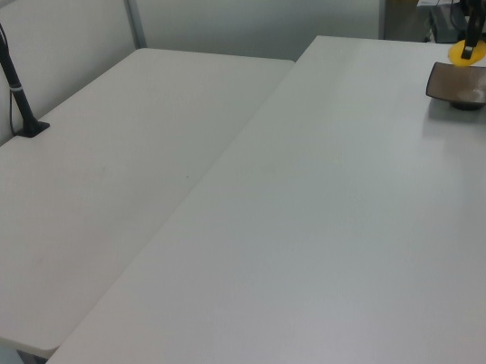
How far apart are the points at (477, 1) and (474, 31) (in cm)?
6.6
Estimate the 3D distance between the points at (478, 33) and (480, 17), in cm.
4.0
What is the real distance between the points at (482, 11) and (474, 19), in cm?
2.4
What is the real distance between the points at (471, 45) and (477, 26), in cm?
5.2
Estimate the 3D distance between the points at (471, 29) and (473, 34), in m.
0.016
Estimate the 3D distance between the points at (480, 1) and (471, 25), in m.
0.056
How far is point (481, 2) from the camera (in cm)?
126.0
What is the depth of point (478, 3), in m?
1.265
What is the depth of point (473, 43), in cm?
130.5
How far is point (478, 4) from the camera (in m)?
1.267
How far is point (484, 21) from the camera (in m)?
1.301
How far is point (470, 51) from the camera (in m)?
1.335
